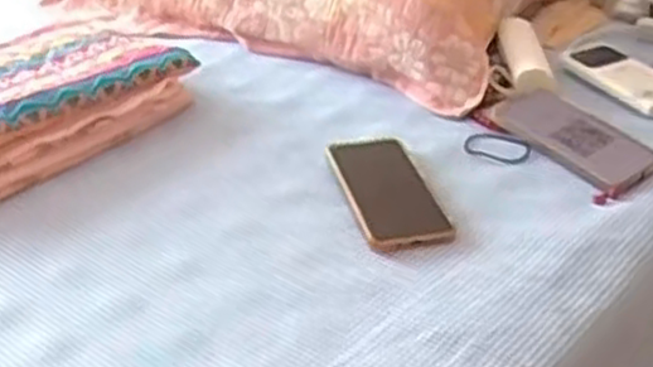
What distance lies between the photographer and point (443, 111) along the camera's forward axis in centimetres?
97.5

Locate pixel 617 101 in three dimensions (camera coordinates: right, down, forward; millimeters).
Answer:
(307, -87, 952)

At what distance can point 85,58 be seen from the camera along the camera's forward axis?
100.4cm

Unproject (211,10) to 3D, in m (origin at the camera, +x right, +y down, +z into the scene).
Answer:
(-0.151, -0.225, 1.163)

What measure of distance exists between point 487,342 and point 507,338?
0.056 feet

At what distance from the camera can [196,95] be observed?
3.342 feet

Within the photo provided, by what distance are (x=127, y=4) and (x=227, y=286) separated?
65.7 centimetres

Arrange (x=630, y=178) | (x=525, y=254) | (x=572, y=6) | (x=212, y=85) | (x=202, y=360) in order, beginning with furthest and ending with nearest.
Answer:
(x=572, y=6), (x=212, y=85), (x=630, y=178), (x=525, y=254), (x=202, y=360)

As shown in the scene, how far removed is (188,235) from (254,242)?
0.203 ft

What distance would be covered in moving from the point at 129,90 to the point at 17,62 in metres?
0.145

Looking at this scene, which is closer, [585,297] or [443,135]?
[585,297]

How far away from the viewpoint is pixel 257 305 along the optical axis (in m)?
0.712

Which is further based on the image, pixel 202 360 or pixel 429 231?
pixel 429 231

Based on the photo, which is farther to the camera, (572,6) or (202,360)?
(572,6)

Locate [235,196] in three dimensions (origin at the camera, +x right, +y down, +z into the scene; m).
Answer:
(-0.087, 0.012, 0.844)

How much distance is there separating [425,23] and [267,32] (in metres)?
0.217

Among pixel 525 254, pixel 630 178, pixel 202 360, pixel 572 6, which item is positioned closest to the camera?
pixel 202 360

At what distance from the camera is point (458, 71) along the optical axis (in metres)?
0.977

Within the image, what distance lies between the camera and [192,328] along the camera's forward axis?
0.688m

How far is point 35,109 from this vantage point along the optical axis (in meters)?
0.878

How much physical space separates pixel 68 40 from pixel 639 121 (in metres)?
0.638

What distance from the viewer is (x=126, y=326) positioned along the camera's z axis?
0.690 m

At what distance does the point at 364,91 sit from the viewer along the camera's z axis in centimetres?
101.5
